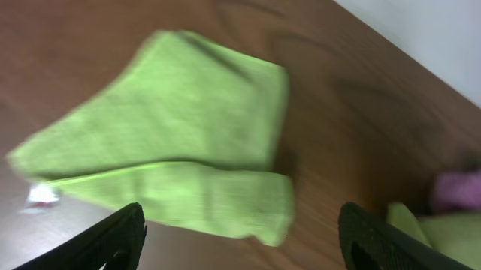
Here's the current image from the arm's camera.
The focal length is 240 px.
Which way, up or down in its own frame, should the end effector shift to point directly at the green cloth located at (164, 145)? In the gripper's frame, pointing straight at the green cloth located at (164, 145) requires the gripper to move down.
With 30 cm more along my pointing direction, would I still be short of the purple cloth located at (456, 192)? No
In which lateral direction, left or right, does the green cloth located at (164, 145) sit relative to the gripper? The answer is left.
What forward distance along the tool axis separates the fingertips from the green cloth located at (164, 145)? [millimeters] Approx. 179 mm.
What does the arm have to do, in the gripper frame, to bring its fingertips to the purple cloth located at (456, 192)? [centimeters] Move the gripper 26.5 cm to the right, 11.6 cm down and 16.9 cm forward.
